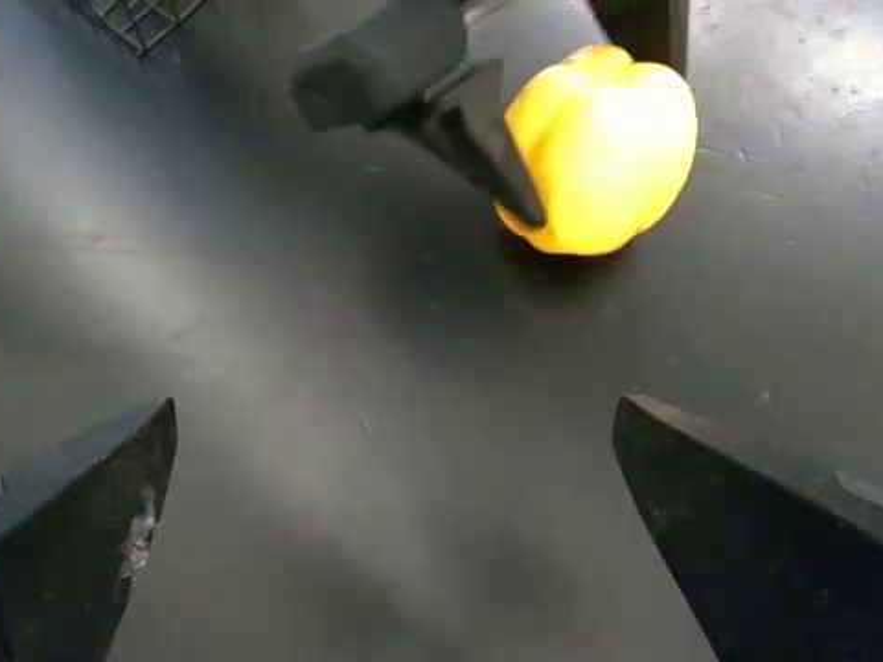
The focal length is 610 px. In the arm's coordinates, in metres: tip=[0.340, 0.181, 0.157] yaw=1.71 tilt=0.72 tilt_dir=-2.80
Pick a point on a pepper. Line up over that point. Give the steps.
Pepper: at (600, 149)
Where the gripper would land: (453, 501)
Error right in the image: about 0.066 m
Error up in the image: about 0.127 m
Image right, in the arm's axes = (cos(yaw), sin(yaw)) = (cos(1.71), sin(1.71)) = (-0.139, 0.990)
Image up, in the arm's axes = (-sin(yaw), cos(yaw)) = (-0.990, -0.139)
Move = error right * image right + error up * image up = 0.066 * (-0.139, 0.990) + 0.127 * (-0.990, -0.139) = (-0.135, 0.048) m
Goal = tip + move = (0.340, 0.181) + (-0.135, 0.048) = (0.205, 0.229) m
Length of the move = sqrt((-0.135)^2 + 0.048^2) = 0.143 m
Lined up before the move (within 0.02 m)? 0.143 >= 0.02, so no
